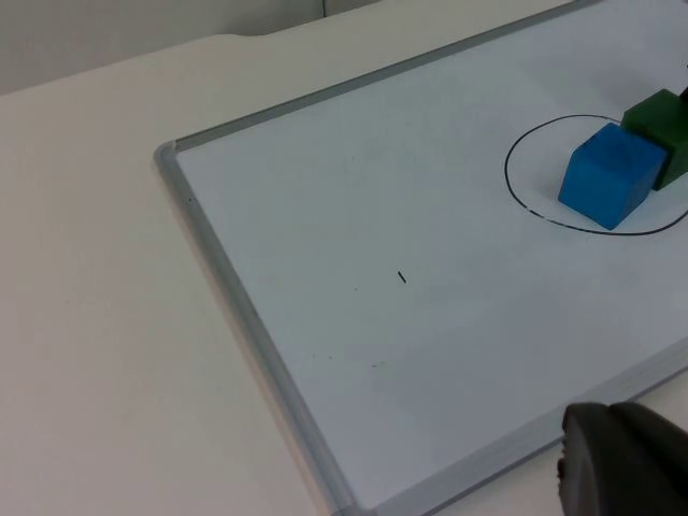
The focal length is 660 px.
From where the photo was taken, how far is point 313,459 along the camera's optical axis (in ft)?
1.315

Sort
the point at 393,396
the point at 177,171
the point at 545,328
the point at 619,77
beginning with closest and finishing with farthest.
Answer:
1. the point at 393,396
2. the point at 545,328
3. the point at 177,171
4. the point at 619,77

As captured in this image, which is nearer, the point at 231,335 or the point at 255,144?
the point at 231,335

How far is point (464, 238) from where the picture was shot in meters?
0.510

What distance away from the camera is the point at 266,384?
1.431 ft

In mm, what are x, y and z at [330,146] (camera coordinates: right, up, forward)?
(-16, 110, 589)

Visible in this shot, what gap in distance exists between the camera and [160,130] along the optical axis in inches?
24.23

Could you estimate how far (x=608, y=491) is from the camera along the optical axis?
0.087 metres

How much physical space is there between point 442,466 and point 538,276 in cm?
16.4

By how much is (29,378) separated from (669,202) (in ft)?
1.605

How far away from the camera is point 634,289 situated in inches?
18.52

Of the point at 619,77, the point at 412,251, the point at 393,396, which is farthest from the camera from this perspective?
the point at 619,77

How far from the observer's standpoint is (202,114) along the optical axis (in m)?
0.628

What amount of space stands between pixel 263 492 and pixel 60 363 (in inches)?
6.85

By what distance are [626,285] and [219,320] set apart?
0.291 metres

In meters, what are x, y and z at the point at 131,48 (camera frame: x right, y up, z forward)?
(-0.226, 0.231, 0.695)

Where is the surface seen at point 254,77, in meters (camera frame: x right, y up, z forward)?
(-0.094, 0.192, 0.663)

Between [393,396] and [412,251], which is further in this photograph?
[412,251]

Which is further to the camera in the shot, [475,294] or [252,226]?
[252,226]

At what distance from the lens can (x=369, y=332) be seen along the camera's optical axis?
18.03 inches

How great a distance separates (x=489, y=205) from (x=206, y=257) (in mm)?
228

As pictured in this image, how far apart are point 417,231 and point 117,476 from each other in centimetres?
27.3

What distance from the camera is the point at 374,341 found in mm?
453
